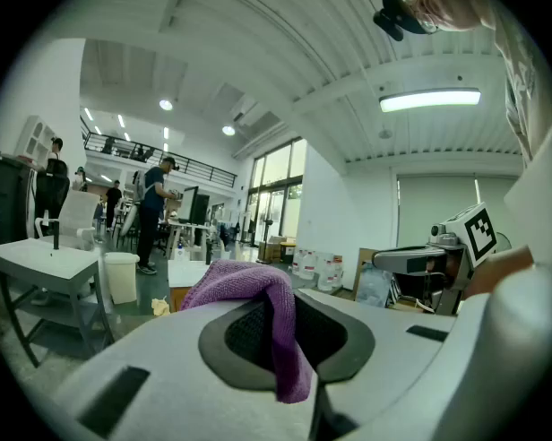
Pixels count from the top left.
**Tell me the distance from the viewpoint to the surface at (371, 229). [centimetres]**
239 cm

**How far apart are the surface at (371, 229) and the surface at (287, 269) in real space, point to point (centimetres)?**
200 cm

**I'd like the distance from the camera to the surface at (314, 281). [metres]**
2.34 m

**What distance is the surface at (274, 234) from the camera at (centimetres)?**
477 cm

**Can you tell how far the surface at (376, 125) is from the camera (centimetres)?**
156 cm

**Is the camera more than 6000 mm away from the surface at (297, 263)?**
no

